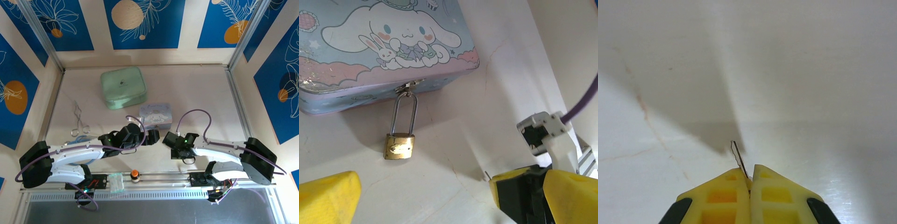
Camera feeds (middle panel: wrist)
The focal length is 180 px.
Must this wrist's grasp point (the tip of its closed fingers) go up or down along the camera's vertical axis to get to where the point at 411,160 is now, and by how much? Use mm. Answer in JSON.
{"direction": "down", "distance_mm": 23}

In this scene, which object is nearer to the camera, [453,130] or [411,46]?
[411,46]

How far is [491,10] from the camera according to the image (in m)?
0.408

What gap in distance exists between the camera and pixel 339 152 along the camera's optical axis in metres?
0.173

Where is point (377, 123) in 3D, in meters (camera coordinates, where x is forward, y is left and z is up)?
(0.200, 0.078, -0.014)

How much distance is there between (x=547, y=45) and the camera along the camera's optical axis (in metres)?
0.596

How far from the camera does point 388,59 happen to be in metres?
0.146

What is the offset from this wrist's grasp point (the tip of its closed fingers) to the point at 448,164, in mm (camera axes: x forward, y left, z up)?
(148, 2, -36)

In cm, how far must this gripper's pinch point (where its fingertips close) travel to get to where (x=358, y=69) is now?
9.9

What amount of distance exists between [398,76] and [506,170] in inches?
9.60

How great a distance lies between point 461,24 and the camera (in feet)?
0.687

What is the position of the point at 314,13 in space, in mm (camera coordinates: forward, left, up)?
(121, 90, 65)

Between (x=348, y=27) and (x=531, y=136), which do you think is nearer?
(x=348, y=27)

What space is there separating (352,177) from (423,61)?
0.367 feet

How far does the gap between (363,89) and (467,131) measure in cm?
17.3

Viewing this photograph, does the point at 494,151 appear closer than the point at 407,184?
No

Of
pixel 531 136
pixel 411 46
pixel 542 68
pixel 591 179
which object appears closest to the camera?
pixel 591 179

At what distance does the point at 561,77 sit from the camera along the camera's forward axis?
58.1 cm

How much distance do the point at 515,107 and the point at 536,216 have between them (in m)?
0.223

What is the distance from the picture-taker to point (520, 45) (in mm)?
448

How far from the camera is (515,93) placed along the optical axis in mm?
380

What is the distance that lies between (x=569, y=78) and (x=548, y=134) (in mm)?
489

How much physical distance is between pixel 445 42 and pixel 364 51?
8.4 centimetres

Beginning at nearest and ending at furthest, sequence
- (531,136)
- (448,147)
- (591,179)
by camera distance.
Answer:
(591,179) < (531,136) < (448,147)

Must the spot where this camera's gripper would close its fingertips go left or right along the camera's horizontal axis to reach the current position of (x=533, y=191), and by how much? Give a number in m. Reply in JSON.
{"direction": "right", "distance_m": 0.089}

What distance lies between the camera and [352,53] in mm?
130

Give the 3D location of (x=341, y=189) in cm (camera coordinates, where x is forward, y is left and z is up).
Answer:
(8.0, 4.7, -3.5)
